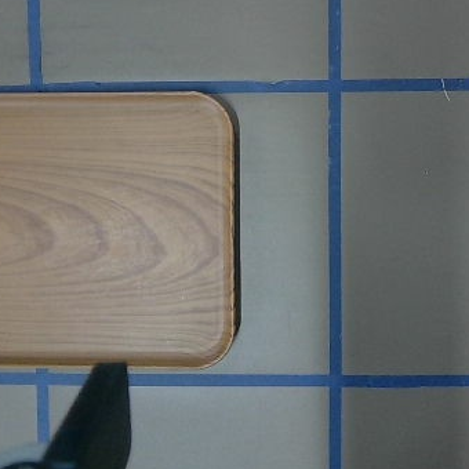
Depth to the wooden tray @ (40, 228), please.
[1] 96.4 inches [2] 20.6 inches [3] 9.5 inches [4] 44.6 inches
2
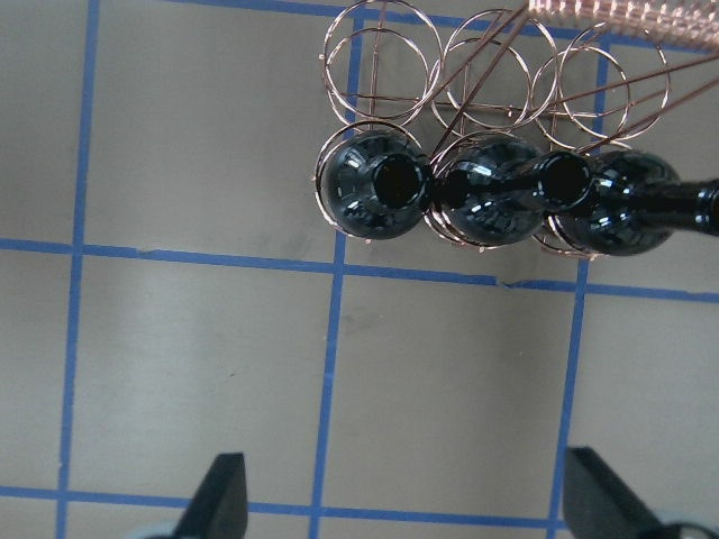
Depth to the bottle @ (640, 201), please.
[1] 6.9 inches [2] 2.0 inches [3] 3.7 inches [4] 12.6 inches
4
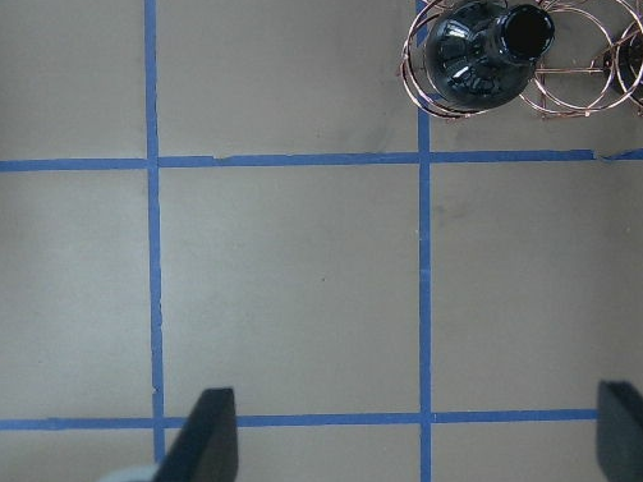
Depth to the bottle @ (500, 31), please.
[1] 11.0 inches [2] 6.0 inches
1
